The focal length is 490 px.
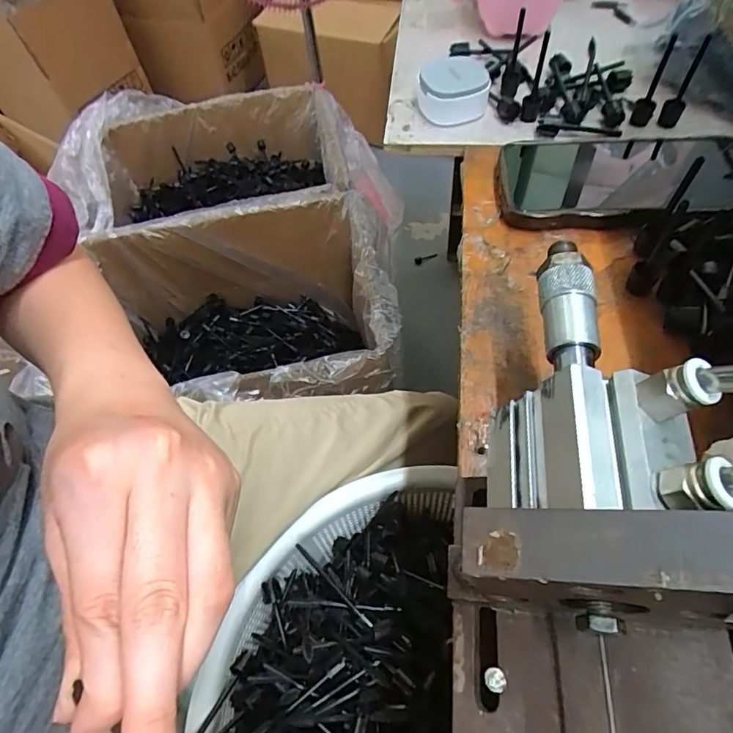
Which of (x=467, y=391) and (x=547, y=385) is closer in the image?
(x=547, y=385)

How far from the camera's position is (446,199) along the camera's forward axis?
1280mm

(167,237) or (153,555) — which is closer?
(153,555)

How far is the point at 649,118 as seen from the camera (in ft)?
1.255

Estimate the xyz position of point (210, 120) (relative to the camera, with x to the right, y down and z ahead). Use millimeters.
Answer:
(-297, -469, 941)

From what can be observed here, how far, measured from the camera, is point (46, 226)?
0.888 ft

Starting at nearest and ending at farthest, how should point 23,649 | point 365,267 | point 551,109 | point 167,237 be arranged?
point 23,649
point 551,109
point 365,267
point 167,237

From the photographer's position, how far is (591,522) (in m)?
0.135

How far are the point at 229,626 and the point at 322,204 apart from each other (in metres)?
0.586

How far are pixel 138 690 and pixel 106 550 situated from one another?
0.129ft

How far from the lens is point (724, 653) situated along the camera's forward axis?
0.534 feet

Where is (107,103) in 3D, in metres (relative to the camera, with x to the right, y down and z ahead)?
(-0.469, -0.475, 0.893)

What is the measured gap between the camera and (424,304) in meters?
1.393

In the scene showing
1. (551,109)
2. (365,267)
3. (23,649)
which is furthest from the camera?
(365,267)

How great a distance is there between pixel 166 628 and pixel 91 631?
0.021 metres

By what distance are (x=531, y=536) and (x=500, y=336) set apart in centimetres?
16.9

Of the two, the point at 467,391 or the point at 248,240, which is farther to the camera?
the point at 248,240

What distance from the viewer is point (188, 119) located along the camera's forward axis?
37.17 inches

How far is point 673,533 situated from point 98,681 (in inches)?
6.42

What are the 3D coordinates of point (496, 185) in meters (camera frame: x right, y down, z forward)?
(0.092, -0.128, 0.349)

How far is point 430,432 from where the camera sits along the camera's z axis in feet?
1.545

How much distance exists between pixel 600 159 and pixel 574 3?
22.0 centimetres

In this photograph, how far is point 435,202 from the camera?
4.276ft
